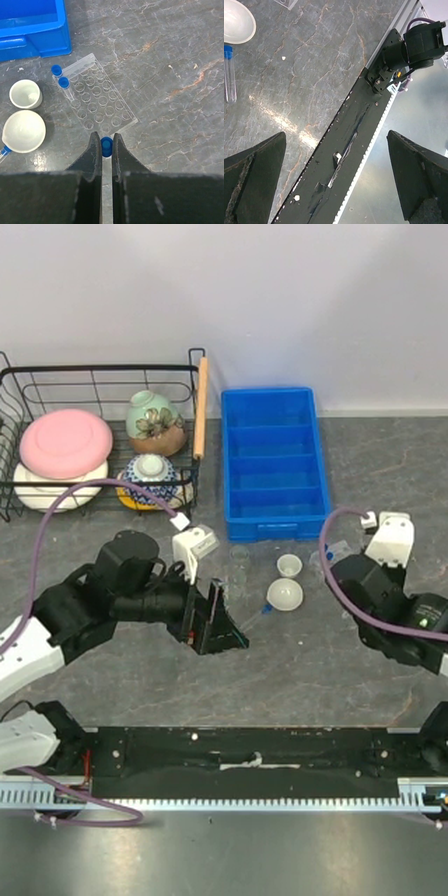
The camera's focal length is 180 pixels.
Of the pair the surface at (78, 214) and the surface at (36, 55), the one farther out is the surface at (36, 55).
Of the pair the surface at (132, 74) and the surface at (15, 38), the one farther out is the surface at (132, 74).
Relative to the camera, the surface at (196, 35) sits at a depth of 13.7 in.
